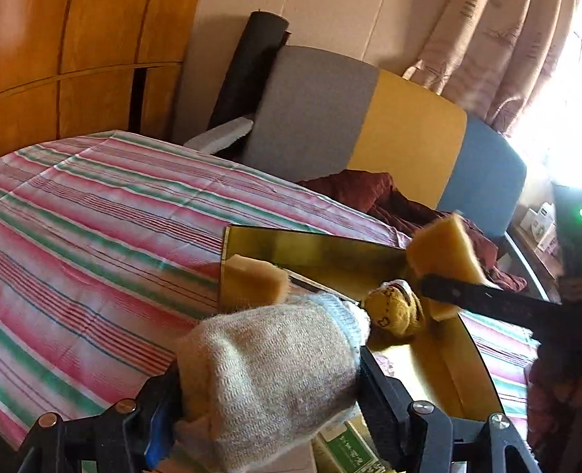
Distance of the spot at 141,58 from the lens?
A. 1613 millimeters
B. 856 millimeters
B
Please identify which of the spot at 294,174 and the spot at 303,389 is nearest the camera.
A. the spot at 294,174
B. the spot at 303,389
B
What's the camera's distance to the spot at 121,231?
A. 164 millimeters
B. 332 millimeters
C. 672 millimeters
B
Range to the spot at 163,42?
A. 928 millimeters
B. 1787 millimeters
C. 482 millimeters
D. 250 millimeters
A
Could you check which is nearer to the camera, the spot at 61,431 or the spot at 160,246?
A. the spot at 61,431
B. the spot at 160,246
A
